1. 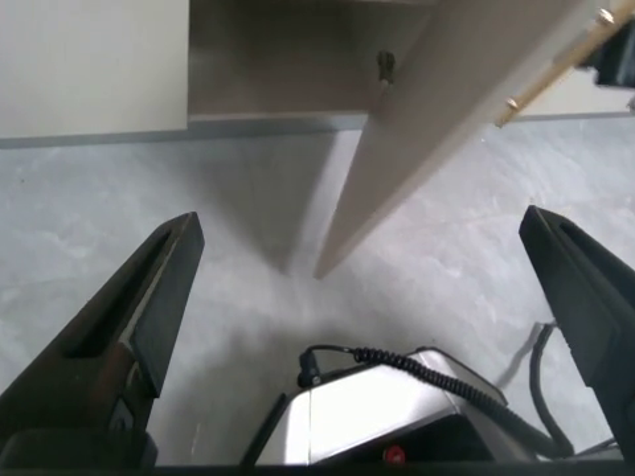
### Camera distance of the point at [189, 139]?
0.906 m

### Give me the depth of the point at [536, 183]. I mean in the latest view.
1.166 m

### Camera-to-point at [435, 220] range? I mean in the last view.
1.022 m

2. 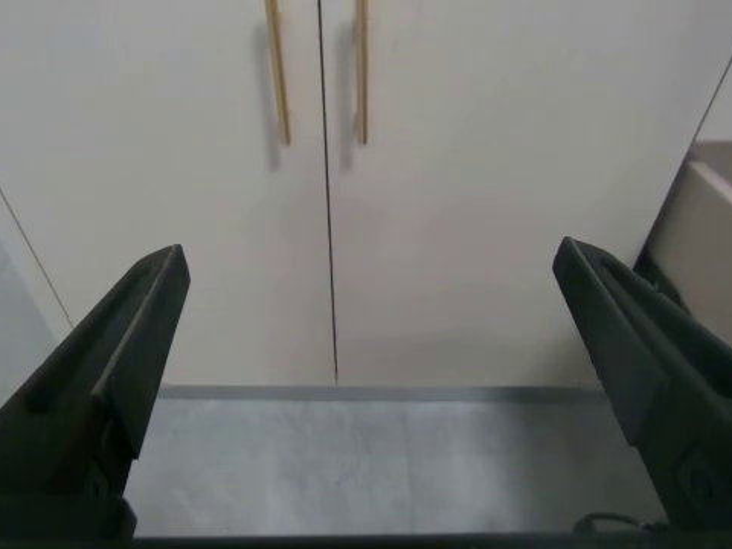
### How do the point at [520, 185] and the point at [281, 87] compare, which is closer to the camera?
the point at [281, 87]

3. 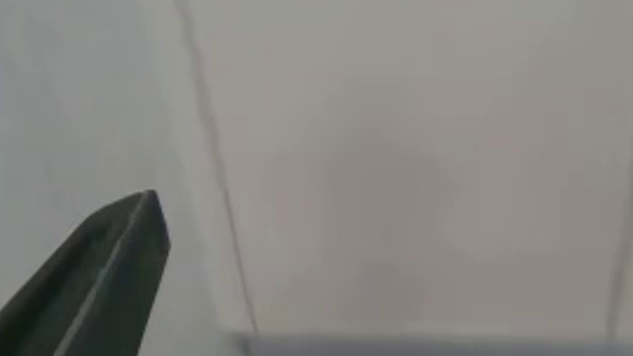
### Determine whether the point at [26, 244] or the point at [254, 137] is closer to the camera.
the point at [26, 244]

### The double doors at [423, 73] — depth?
0.667 m

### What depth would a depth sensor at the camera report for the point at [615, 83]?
0.645 m

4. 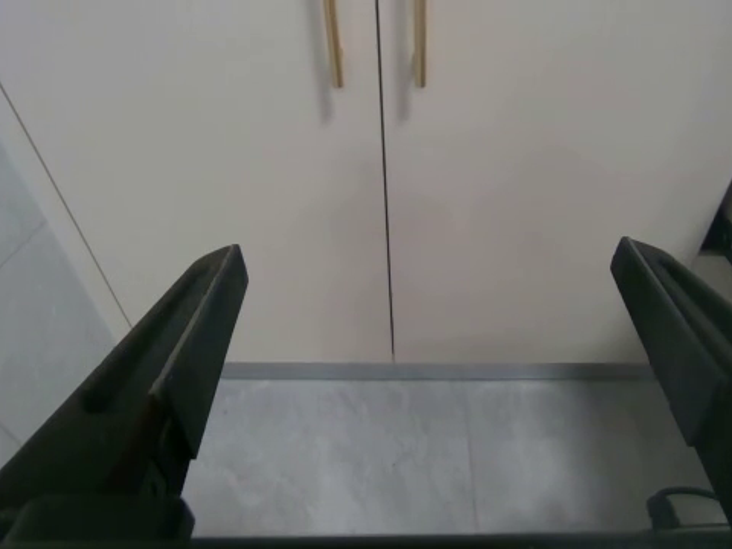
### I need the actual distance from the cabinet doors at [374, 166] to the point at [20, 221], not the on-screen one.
0.428 m

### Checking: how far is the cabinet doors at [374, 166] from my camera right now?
0.562 m

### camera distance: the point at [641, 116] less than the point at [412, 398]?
yes

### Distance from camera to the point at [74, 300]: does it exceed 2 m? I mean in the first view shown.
no

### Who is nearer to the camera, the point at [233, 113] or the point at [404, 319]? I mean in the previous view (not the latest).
the point at [233, 113]

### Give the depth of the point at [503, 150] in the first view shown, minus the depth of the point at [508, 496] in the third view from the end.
0.384 m

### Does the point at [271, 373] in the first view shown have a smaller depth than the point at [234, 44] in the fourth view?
no

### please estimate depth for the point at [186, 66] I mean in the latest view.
0.504 m

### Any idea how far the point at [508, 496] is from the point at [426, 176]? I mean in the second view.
0.544 m

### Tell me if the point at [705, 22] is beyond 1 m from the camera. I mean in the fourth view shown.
no

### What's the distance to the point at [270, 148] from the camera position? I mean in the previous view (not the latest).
0.730 m

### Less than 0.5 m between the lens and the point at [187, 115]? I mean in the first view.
no

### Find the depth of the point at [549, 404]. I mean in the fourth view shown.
0.816 m

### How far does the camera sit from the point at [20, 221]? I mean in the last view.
0.602 m

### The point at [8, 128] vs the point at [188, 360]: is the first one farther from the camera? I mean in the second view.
no

